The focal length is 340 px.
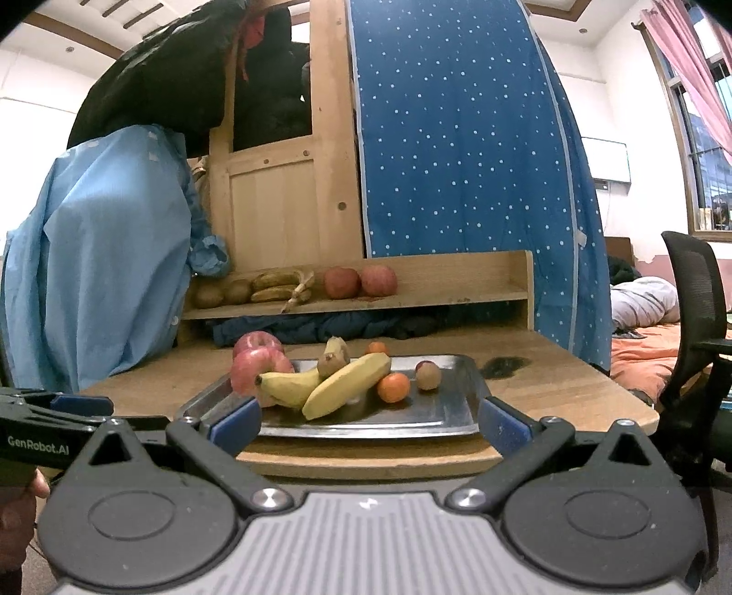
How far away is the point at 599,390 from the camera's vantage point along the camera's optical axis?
281mm

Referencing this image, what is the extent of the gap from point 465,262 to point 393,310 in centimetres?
18.4

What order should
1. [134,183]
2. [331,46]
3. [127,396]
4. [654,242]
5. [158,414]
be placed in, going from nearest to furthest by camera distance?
1. [158,414]
2. [127,396]
3. [134,183]
4. [331,46]
5. [654,242]

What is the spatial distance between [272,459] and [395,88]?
68.9 cm

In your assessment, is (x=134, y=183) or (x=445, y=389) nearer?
(x=445, y=389)

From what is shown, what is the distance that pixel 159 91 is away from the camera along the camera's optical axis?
48.2 centimetres

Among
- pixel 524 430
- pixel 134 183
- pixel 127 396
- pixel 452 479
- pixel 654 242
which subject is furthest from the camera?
pixel 654 242

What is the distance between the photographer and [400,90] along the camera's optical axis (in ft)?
1.911

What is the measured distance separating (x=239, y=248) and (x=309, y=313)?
0.267m

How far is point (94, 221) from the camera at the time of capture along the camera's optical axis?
0.416m

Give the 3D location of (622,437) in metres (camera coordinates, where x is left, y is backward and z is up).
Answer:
(-0.066, -0.066, -0.031)

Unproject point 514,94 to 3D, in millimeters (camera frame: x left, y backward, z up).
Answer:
(-296, -531, 451)

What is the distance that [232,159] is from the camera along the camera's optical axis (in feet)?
2.197

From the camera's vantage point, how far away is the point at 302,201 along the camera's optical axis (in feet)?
2.218

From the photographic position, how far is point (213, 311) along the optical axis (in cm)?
62.6

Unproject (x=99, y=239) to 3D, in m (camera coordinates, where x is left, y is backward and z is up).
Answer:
(0.452, -0.425, 0.131)

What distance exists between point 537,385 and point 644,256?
331.2 cm

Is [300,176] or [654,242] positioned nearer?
[300,176]

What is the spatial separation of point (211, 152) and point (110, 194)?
0.963 ft

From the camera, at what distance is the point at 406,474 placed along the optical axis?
0.222 m

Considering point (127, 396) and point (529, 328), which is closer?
point (127, 396)

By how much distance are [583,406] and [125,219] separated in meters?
0.716

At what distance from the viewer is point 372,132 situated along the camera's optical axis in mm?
624
